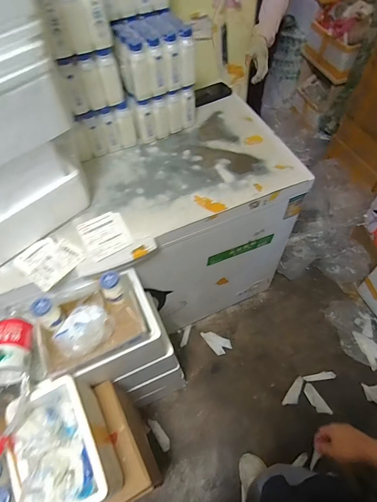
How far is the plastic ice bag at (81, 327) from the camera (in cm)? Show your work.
Opposite edges: (104, 309), (61, 353)
Actual size ≈ 15.0 cm
Size in the image = √((104 - 61)² + (353 - 309)²) = 62 px
Focal length ≈ 330 px
Distance = focal length × actual size / size in the image = 330 × 15.0 / 62 = 79.8 cm
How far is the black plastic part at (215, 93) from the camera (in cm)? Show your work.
Opposite edges: (195, 100), (231, 88)
Actual size ≈ 14.3 cm
Size in the image = √((231 - 195)² + (100 - 88)²) = 38 px
Distance = focal length × actual size / size in the image = 330 × 14.3 / 38 = 124.2 cm
